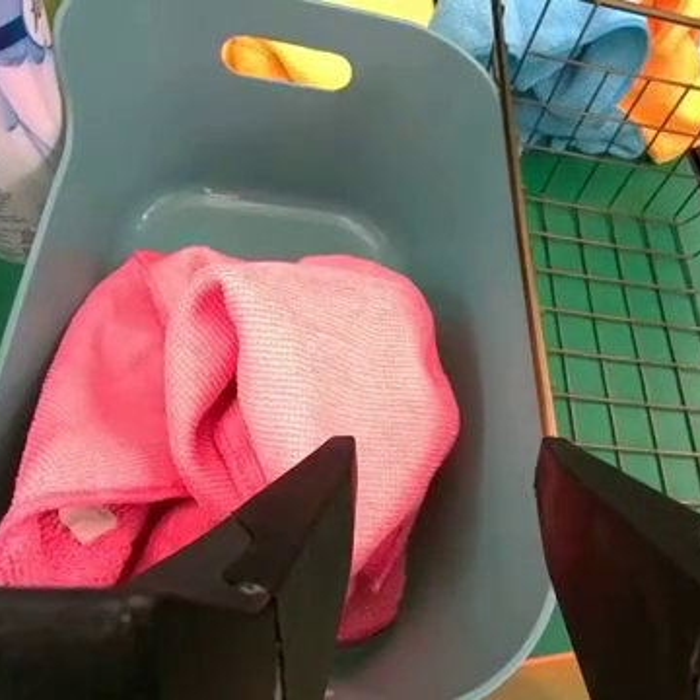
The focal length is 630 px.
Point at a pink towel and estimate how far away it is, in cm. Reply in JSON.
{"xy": [247, 428], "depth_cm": 19.8}
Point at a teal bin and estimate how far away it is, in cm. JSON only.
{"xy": [473, 253], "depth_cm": 27.9}
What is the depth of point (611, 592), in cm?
7.7
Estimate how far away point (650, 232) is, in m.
0.44
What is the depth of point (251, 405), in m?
0.19
